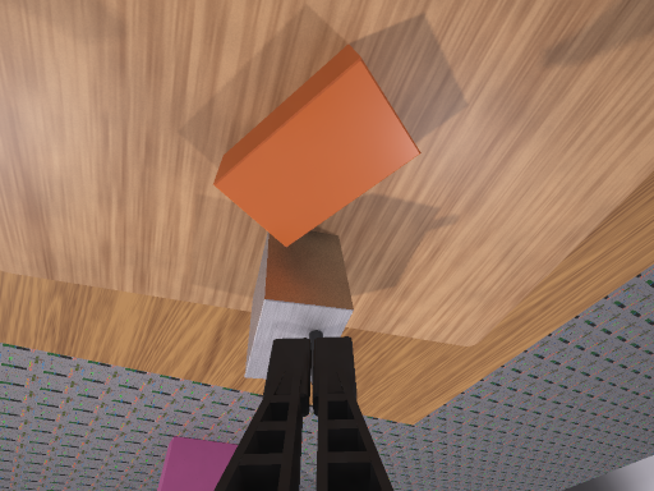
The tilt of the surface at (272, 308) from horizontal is 0°.
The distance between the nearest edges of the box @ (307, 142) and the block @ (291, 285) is 0.010m.
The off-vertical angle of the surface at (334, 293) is 0°.
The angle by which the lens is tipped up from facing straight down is 39°.
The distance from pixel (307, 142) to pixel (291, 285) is 0.075m.
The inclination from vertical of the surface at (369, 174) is 90°.
